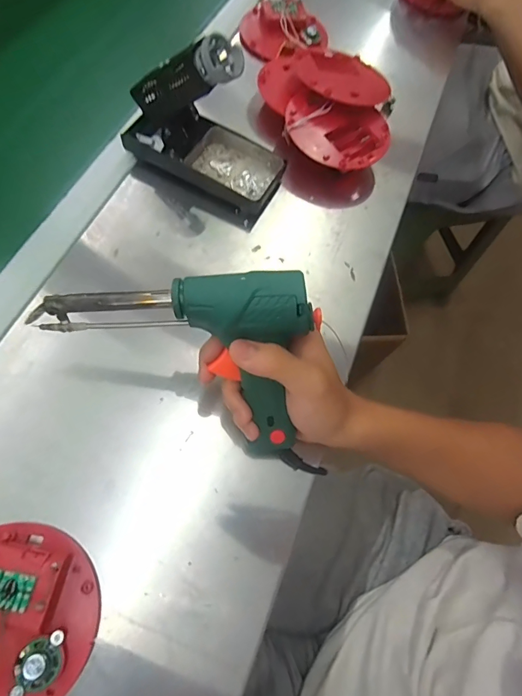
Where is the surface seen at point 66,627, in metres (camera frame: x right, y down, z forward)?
(-0.134, 0.192, 0.269)

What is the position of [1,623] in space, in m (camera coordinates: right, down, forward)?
(-0.169, 0.179, 0.255)

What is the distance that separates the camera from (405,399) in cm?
125.6

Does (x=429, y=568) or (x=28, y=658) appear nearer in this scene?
(x=28, y=658)

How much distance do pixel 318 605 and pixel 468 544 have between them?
17.3cm

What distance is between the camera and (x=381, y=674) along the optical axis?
346 mm

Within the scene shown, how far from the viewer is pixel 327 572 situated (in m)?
0.428

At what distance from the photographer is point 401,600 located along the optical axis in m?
0.371

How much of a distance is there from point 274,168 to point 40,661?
47.6 cm

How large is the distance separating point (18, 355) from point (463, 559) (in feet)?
1.538

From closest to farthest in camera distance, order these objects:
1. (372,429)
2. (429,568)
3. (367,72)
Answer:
(372,429) < (429,568) < (367,72)

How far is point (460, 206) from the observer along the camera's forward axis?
810mm

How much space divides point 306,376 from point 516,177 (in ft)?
2.395

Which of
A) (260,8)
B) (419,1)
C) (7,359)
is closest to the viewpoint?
(7,359)

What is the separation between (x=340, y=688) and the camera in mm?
358

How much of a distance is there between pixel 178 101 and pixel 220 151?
6.4 cm

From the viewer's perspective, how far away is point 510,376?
1278 mm

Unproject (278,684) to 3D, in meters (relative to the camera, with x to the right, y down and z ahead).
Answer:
(0.018, 0.347, 0.404)

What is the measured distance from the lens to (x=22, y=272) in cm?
37.7

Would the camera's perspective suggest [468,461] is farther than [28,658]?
Yes

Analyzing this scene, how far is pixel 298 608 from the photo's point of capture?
0.438m

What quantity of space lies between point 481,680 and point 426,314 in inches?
43.74

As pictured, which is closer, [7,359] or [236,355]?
[236,355]
